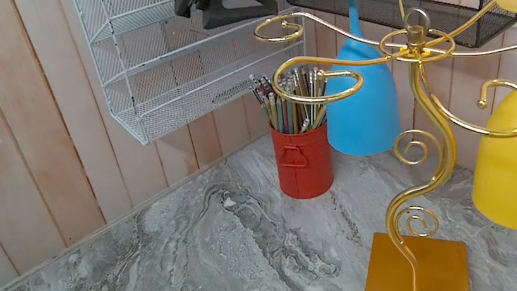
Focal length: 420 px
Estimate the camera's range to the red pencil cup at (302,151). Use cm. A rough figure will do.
around 63 cm

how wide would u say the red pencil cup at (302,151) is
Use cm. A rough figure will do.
around 8 cm

